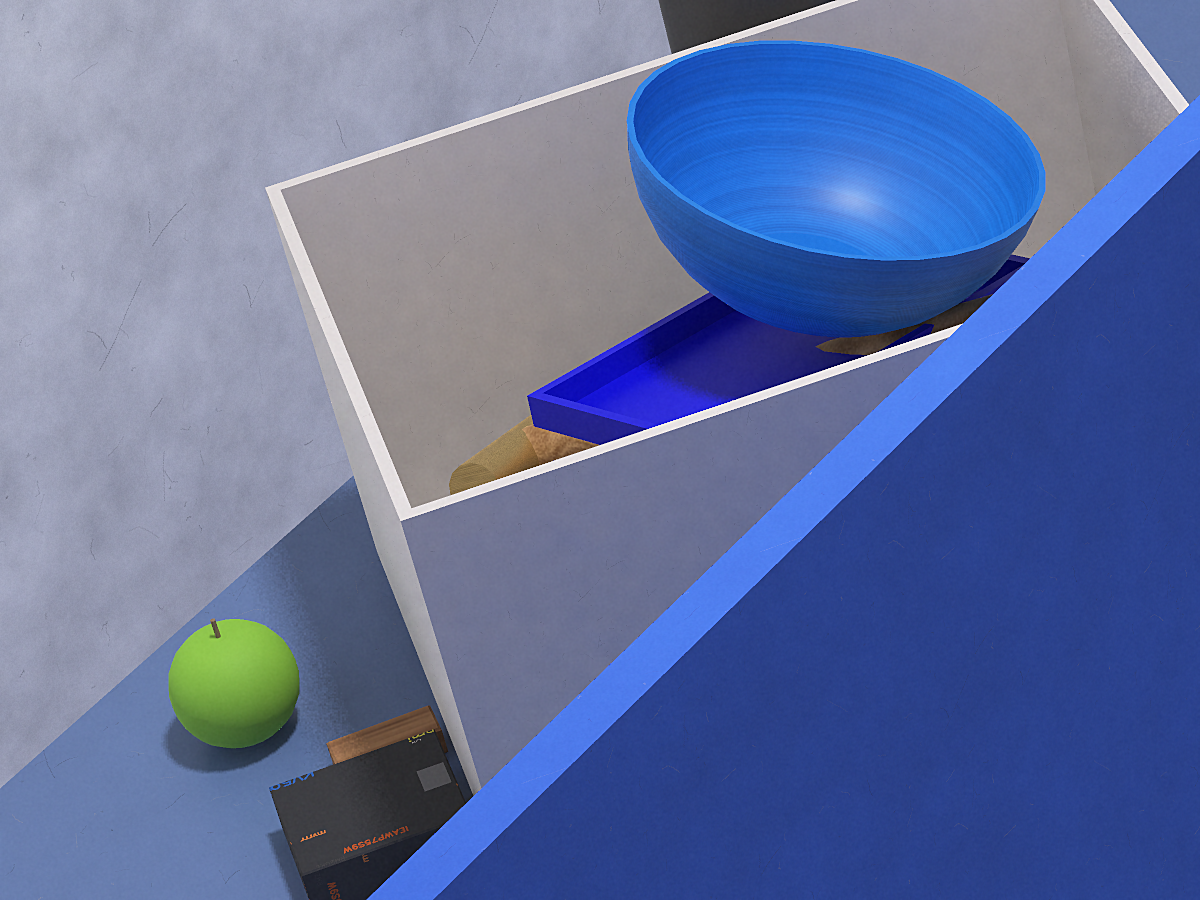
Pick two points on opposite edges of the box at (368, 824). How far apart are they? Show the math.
Real span ≈ 8.2 cm
Opposite edges: (291, 852), (461, 792)
Span in the image = √((461 - 291)² + (852 - 792)²) = 180 px
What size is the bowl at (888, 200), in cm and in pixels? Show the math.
Real span ≈ 18.1 cm
Opposite edges: (629, 157), (1030, 224)
Span in the image = √((1030 - 629)² + (224 - 157)²) = 407 px
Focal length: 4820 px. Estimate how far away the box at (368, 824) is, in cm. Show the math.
Depth = focal length × real span / span in the image = 4820 × 8.2 / 180 = 219.6 cm
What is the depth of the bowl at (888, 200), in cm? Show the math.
Depth = focal length × real span / span in the image = 4820 × 18.1 / 407 = 214.4 cm
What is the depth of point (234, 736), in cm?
227.7
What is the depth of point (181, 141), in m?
2.83
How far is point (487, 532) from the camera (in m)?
2.05
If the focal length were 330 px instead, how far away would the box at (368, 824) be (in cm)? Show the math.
Depth = focal length × real span / span in the image = 330 × 8.2 / 180 = 15.0 cm
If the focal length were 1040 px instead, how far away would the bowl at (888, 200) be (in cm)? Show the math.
Depth = focal length × real span / span in the image = 1040 × 18.1 / 407 = 46.3 cm
